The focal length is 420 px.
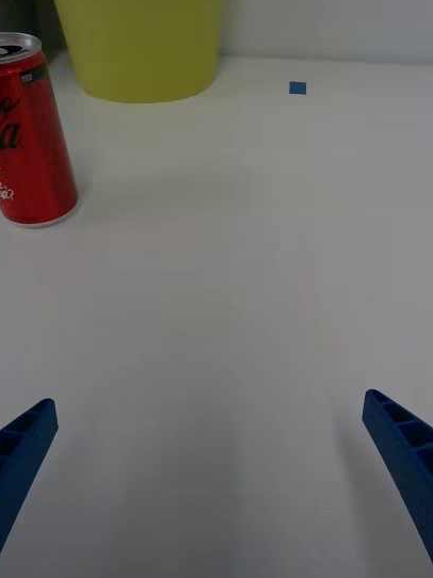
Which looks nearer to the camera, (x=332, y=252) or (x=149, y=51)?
(x=332, y=252)

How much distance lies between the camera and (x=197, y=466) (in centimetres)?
16.8

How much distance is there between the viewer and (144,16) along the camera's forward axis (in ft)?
1.217

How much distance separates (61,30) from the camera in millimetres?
531

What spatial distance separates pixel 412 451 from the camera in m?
0.109

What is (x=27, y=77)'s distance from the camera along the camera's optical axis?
0.215m

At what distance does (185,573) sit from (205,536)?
0.013 metres

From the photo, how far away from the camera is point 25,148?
23.6 centimetres

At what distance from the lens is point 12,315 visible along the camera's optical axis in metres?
0.221

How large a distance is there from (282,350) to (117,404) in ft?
0.272

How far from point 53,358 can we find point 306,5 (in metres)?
0.514

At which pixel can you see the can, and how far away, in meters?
[14,129], 0.226 meters

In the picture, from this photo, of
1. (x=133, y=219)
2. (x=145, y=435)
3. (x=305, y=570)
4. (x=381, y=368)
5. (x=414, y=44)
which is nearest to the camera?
(x=305, y=570)

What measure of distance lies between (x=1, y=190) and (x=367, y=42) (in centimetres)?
49.0

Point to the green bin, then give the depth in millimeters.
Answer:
(137, 18), 372 millimeters

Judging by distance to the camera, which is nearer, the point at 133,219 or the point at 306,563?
the point at 306,563

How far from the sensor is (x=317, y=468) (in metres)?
0.169

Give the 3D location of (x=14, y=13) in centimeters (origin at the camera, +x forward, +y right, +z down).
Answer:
(42.4, -21.0, -28.7)

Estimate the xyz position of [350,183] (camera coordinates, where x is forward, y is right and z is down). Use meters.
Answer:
(0.326, 0.103, -0.081)
